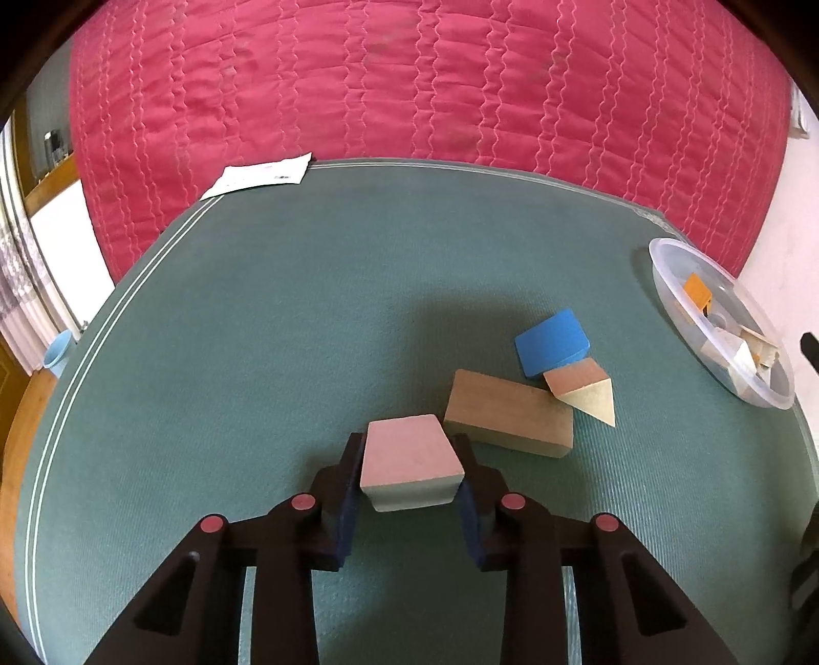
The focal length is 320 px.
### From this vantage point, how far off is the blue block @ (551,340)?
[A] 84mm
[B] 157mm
[B]

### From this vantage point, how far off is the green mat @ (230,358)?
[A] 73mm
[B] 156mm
[B]

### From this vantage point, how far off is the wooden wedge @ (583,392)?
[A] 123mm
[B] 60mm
[A]

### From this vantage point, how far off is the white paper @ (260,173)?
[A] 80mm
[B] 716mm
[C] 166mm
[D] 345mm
[D]

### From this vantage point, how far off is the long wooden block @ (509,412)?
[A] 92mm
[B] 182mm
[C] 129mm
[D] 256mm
[C]

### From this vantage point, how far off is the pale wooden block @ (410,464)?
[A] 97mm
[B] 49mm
[A]

